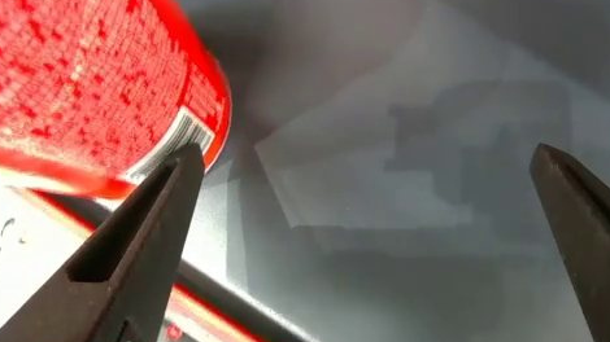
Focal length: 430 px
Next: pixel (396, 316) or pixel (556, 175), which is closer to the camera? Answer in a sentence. That's pixel (556, 175).
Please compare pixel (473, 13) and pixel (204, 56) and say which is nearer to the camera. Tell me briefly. Pixel (204, 56), by the look of it.
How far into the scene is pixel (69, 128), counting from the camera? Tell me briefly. About 10.0 cm from the camera.
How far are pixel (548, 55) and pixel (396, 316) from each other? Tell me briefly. About 11.6 cm, straight-line.
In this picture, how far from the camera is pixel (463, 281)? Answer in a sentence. Its depth is about 14.6 cm.
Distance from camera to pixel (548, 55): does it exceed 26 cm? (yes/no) No
